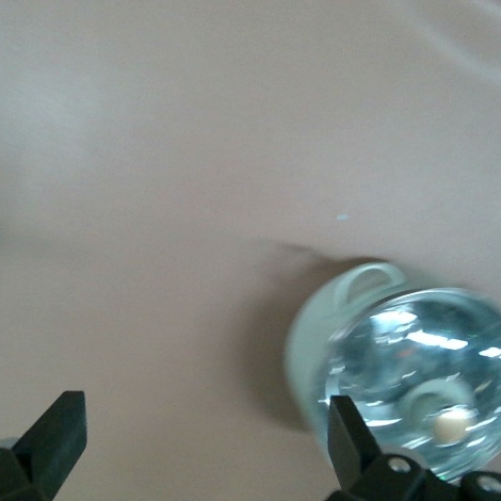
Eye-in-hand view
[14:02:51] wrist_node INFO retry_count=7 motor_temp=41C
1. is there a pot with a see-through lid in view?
Yes, there is.
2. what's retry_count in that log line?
The retry_count is 7.
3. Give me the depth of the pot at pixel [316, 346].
Roughly 0.451 m
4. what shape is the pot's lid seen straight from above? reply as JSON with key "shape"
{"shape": "round"}
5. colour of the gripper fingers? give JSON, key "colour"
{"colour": "black"}
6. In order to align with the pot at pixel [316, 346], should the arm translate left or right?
Right
